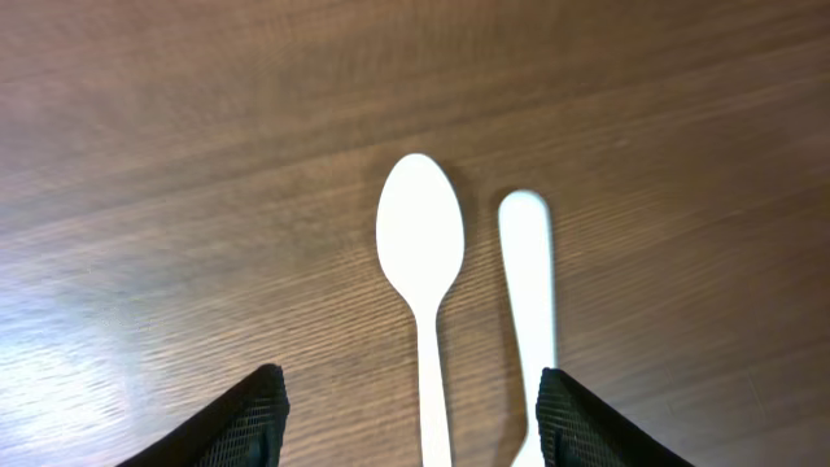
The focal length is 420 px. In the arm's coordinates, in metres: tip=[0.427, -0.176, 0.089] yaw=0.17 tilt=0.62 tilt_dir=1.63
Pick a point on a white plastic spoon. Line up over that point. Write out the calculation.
White plastic spoon: at (420, 240)
Going straight down, the gripper lands at: (394, 349)
Offset right in the image ≈ 0.010 m
Offset up in the image ≈ 0.046 m
Image right, in the arm's axes = (cos(yaw), sin(yaw)) = (cos(0.17), sin(0.17)) = (0.986, 0.169)
Image up, in the arm's axes = (-sin(yaw), cos(yaw)) = (-0.169, 0.986)
Move = offset right × image right + offset up × image up = 0.010 × (0.986, 0.169) + 0.046 × (-0.169, 0.986) = (0.002, 0.047) m
New position = tip + move = (0.427, -0.176) + (0.002, 0.047) = (0.429, -0.129) m
Distance to move = √(0.002² + 0.047²) = 0.047 m
Already lined up (within 0.02 m)? 0.047 ≥ 0.02, so no
